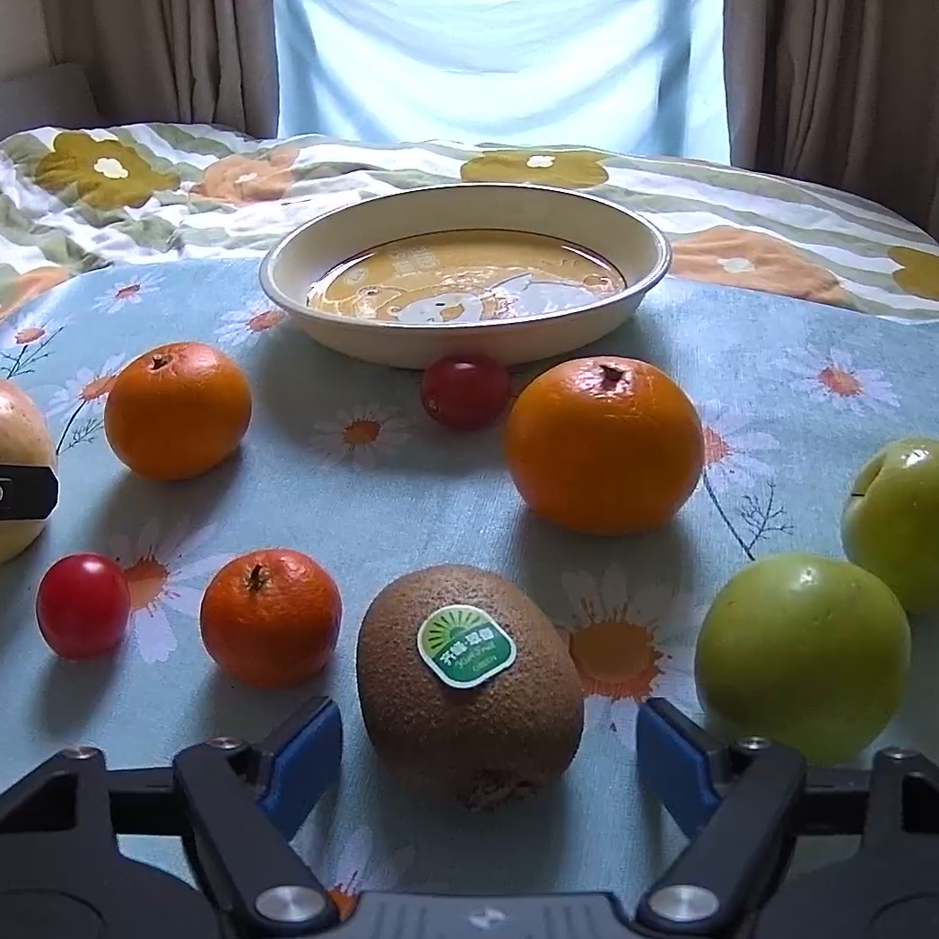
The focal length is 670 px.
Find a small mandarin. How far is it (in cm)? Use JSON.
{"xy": [272, 617], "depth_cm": 16.2}
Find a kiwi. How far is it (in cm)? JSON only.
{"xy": [472, 687], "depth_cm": 13.5}
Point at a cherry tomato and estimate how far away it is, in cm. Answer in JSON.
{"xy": [83, 606], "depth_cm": 17.3}
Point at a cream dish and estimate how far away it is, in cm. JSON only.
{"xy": [467, 270], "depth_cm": 34.1}
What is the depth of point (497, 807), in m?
0.15
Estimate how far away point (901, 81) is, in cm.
94.5
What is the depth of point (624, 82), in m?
1.28
